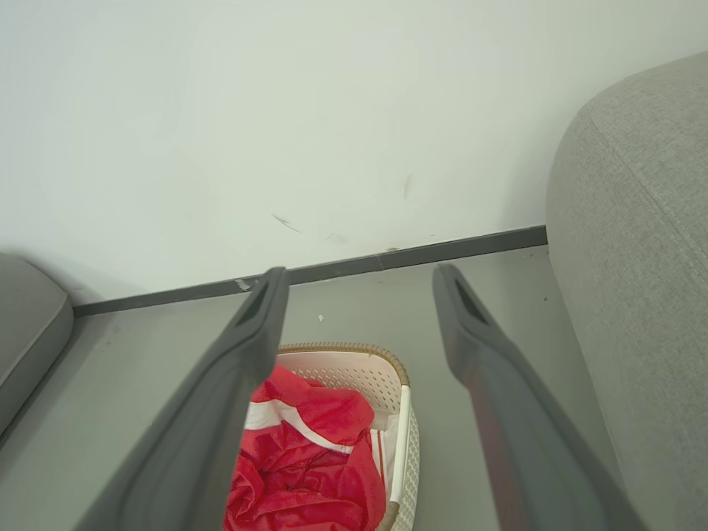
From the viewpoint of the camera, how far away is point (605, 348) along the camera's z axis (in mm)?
301

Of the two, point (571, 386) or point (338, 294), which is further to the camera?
point (338, 294)

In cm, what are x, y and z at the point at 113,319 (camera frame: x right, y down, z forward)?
(-68.4, 15.5, 101.0)

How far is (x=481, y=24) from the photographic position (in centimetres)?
43.7

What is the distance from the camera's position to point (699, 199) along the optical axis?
0.226 m

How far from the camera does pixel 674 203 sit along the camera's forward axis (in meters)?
0.238

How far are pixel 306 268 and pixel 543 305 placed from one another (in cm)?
46.1

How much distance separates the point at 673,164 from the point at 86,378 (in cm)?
112.5

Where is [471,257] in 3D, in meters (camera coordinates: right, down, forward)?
(0.225, -0.016, 0.702)

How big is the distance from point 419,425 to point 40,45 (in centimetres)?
81.0

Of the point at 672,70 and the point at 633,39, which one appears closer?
the point at 672,70

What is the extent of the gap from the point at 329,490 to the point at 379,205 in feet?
1.458

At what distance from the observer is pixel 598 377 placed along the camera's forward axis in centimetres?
33.6

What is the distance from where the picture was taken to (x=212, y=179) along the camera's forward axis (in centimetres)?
66.4

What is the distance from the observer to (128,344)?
90.6 cm

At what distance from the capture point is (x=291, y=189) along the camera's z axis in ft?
2.151

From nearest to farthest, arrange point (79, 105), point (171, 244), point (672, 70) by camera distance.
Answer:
point (672, 70)
point (79, 105)
point (171, 244)
